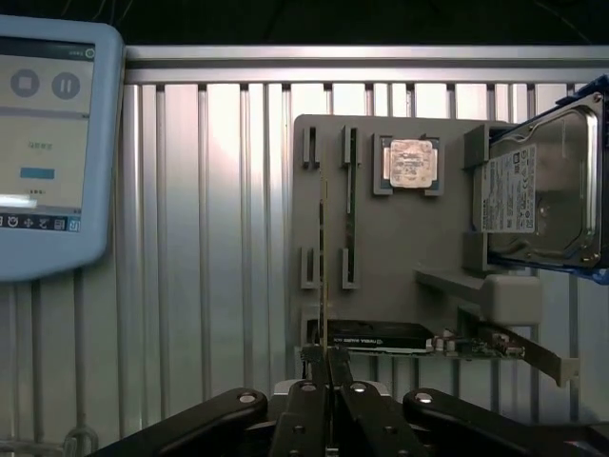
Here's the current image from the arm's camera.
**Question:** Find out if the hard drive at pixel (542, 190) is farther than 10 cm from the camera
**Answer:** yes

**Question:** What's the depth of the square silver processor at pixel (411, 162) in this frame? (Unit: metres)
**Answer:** I'd say 0.338 m.

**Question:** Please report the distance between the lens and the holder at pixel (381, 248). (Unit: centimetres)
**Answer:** It's 34.9 cm away.

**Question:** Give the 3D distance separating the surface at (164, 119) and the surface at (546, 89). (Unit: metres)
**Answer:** Roughly 0.372 m in a straight line.

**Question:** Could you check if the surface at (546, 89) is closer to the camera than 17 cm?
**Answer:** no

